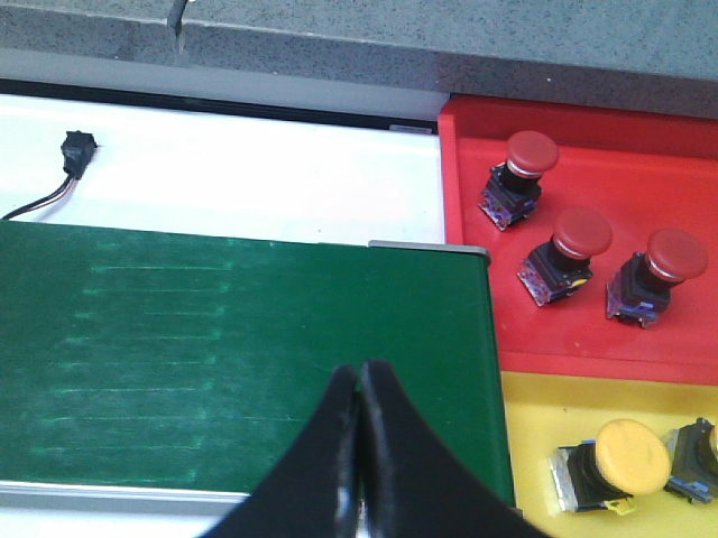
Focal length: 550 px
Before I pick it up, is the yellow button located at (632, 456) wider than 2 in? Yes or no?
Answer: No
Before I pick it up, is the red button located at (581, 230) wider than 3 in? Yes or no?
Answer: No
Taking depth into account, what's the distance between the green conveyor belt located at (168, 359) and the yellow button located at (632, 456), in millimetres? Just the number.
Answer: 246
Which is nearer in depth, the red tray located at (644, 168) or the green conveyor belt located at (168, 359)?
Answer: green conveyor belt
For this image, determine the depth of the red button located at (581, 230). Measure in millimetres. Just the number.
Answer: 359
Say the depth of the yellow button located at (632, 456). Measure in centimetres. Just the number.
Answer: 28.3
